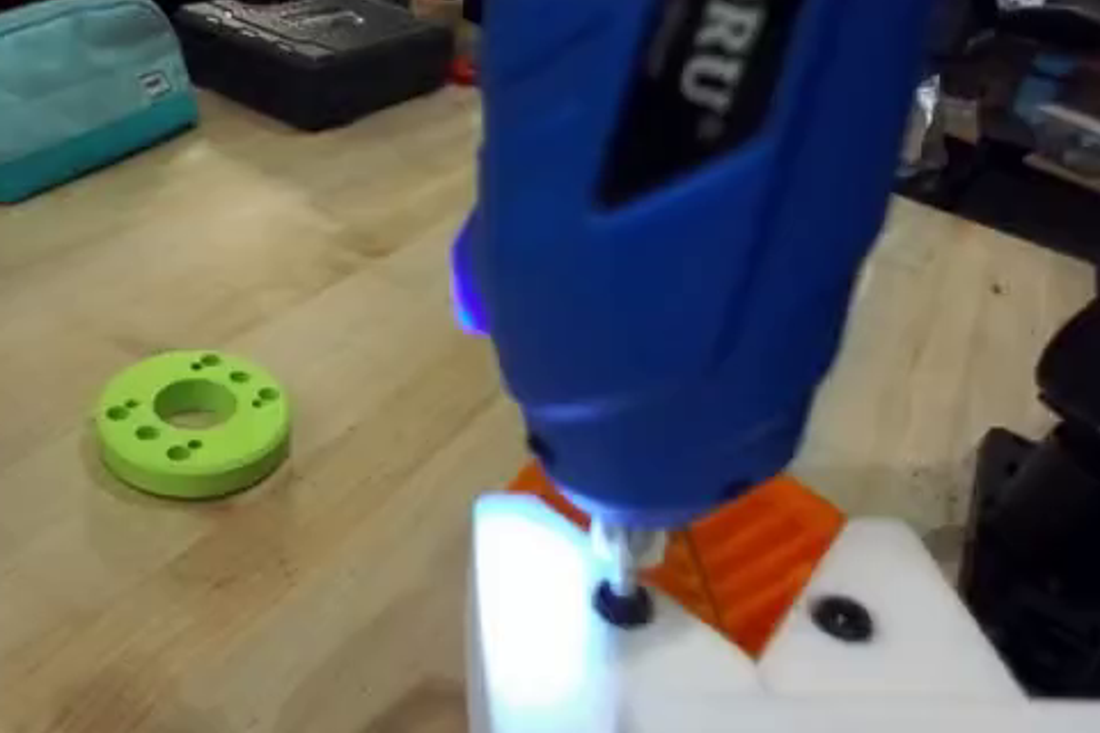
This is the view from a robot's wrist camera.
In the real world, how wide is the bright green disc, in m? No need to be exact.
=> 0.08
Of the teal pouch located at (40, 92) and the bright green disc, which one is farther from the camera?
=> teal pouch
